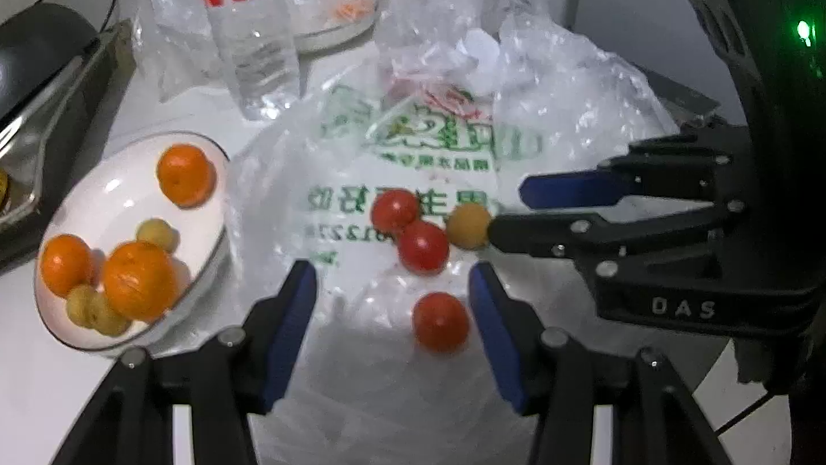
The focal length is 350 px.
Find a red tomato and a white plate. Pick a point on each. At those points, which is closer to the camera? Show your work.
Red tomato: pixel (421, 242), depth ≈ 17.0 cm
White plate: pixel (116, 196), depth ≈ 21.8 cm
Comparison: 17.0 < 21.8
Answer: red tomato
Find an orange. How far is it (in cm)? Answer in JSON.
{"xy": [139, 273], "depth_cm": 13.6}
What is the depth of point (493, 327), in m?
0.089
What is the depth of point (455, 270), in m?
0.181
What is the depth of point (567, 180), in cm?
15.4
